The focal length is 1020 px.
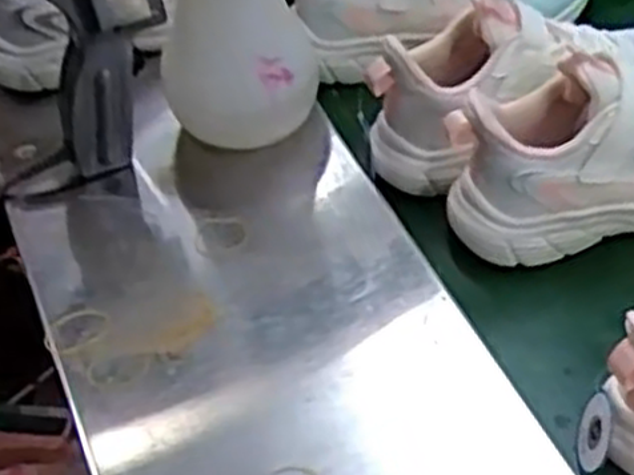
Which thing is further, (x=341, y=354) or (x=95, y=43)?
(x=95, y=43)

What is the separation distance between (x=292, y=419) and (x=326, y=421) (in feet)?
0.065

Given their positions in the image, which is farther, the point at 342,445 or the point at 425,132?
the point at 425,132

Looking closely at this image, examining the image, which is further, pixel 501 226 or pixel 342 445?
pixel 501 226

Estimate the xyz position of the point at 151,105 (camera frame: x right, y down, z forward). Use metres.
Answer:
(-0.123, -0.098, 0.802)

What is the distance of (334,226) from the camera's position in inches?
27.31

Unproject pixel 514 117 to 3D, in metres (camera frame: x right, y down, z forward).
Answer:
(0.130, -0.079, 0.670)

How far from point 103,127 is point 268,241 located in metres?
0.132

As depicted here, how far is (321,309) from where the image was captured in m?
0.633

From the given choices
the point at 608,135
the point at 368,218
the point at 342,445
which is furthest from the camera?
the point at 368,218

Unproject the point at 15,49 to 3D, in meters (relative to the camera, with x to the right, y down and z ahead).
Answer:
(-0.211, -0.132, 0.770)

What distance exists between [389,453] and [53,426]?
53.1 cm

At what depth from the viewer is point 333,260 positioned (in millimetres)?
666

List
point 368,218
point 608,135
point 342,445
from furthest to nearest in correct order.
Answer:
point 368,218, point 608,135, point 342,445

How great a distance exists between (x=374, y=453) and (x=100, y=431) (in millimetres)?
156

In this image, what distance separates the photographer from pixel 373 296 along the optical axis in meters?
0.637

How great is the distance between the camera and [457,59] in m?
0.711

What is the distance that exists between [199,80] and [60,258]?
16.2cm

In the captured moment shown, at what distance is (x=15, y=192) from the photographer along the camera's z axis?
72.7 cm

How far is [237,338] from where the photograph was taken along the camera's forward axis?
0.628m

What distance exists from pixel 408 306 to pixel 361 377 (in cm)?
5.6

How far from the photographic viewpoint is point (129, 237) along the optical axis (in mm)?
696

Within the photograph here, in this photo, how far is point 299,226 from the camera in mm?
694
